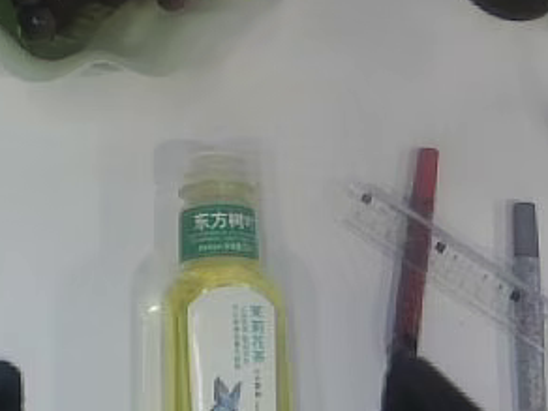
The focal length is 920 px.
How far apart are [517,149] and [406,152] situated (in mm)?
72

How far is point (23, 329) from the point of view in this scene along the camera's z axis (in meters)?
0.48

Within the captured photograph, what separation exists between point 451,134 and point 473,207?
47 millimetres

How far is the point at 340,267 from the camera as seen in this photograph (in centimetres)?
53.2

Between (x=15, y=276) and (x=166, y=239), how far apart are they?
0.08m

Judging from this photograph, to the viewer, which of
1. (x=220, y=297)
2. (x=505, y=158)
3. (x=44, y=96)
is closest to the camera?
(x=220, y=297)

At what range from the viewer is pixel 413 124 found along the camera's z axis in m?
0.57

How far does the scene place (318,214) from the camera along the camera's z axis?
1.763 ft

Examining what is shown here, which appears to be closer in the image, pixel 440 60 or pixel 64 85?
pixel 64 85

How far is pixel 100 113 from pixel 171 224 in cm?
7.6

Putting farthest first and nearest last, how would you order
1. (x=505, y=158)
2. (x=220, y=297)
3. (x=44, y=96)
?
(x=505, y=158), (x=44, y=96), (x=220, y=297)

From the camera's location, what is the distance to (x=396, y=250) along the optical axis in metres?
0.54

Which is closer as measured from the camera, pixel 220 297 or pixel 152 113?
pixel 220 297

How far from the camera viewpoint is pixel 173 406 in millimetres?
444

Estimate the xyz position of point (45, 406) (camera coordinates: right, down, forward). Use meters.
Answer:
(-0.118, 0.104, 0.471)

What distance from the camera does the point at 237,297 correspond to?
0.45 m

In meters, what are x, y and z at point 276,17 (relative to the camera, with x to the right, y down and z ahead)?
(0.002, -0.115, 0.566)

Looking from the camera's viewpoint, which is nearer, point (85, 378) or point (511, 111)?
point (85, 378)

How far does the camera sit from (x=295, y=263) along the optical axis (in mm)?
526

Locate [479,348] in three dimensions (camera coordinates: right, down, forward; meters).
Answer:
(0.115, 0.080, 0.539)

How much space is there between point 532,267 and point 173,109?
22.5 cm

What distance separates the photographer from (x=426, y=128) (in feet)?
1.87

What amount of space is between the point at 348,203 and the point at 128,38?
0.16 m
